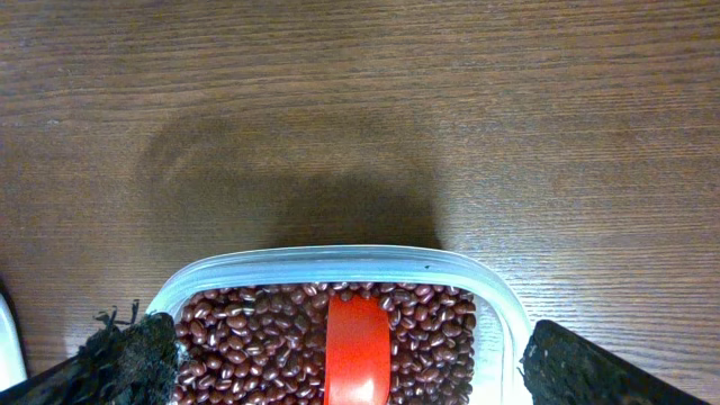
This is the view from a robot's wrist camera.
Moving forward 2 centimetres along where it's aimed, does the hand stay short of the red scoop at (358, 327)? Return JSON.
Answer: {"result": true}
